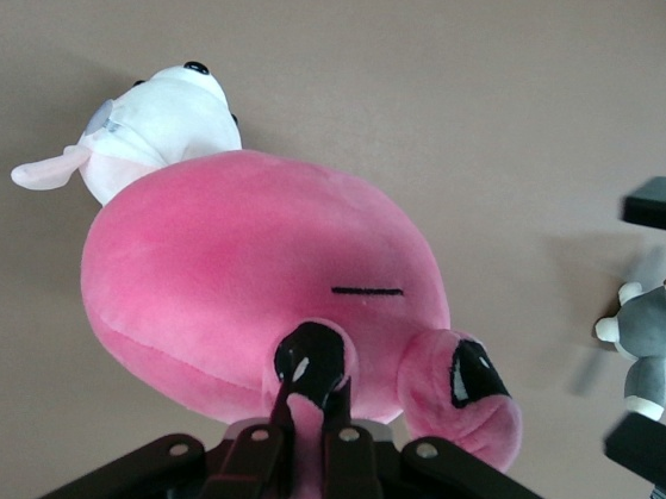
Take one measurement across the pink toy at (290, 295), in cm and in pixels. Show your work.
Actual size ≈ 16.3 cm
Edges: (83, 260), (449, 323)
Apparent size = sqrt((449 - 83)^2 + (323 - 260)^2) = 371 px
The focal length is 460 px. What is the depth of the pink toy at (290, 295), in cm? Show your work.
Distance = focal length * actual size / apparent size = 460 * 16.3 / 371 = 20.2 cm
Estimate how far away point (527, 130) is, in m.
0.60
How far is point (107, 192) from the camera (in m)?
0.28
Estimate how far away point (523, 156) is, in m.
0.61
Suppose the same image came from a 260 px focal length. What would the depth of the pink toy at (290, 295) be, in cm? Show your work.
Distance = focal length * actual size / apparent size = 260 * 16.3 / 371 = 11.4 cm
